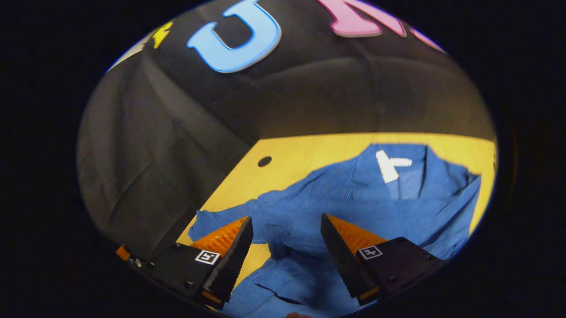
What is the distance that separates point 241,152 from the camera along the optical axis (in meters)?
0.633

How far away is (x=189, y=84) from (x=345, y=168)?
2.155 ft

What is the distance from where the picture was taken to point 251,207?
1.051 feet

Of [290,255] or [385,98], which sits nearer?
[290,255]

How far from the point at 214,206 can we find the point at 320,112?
1.477 ft

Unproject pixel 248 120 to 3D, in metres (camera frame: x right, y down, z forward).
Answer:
(-0.134, -0.179, 0.507)

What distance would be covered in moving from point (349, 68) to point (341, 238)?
1.141 feet

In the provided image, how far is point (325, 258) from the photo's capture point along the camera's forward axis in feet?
0.536

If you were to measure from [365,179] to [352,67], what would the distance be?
10.91 inches

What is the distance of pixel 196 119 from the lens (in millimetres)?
486

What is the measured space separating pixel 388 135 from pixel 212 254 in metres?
0.449

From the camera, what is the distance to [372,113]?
0.981 feet

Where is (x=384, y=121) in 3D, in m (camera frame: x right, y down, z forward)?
(0.273, -0.125, 0.298)

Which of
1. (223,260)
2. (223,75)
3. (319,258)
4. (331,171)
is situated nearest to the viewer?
(223,260)

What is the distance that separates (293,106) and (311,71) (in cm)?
13.8

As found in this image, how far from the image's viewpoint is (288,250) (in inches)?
7.83

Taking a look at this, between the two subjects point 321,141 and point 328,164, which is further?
point 321,141

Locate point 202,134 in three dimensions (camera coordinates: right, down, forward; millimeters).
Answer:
(-337, -133, 510)

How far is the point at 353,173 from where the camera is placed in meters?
0.271

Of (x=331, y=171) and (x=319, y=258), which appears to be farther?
(x=331, y=171)

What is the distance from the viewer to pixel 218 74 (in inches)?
13.65

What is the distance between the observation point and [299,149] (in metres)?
0.440

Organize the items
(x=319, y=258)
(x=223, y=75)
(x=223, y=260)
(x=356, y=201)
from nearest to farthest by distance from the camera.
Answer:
(x=223, y=260) → (x=319, y=258) → (x=356, y=201) → (x=223, y=75)
